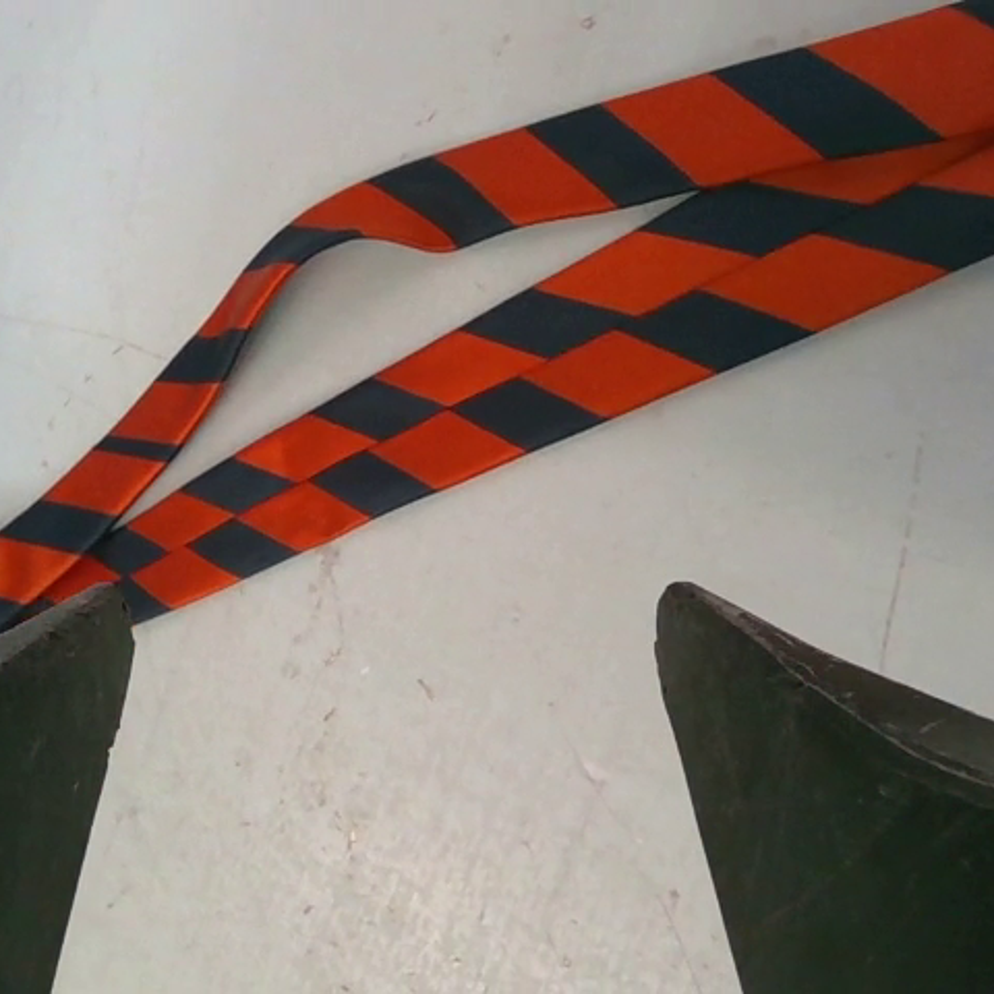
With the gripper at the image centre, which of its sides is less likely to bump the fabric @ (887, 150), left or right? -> left
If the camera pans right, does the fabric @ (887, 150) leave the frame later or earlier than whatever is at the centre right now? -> later
